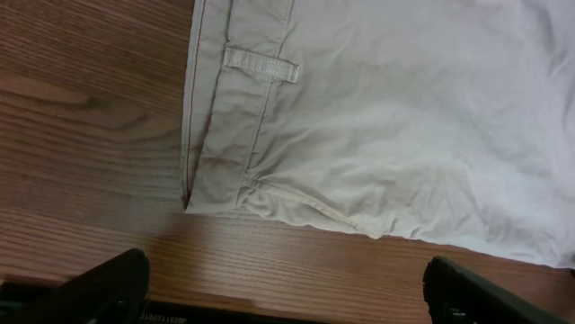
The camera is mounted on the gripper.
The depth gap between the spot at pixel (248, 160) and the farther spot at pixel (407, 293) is 4.7 inches.
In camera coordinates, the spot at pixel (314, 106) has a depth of 9.3 inches.
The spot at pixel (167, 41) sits 8.3 inches from the camera.
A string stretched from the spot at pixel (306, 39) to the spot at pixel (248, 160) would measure 4.1 inches.
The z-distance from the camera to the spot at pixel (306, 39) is 8.6 inches.
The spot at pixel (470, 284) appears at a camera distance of 2.9 inches.
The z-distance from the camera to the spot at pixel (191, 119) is 9.1 inches.
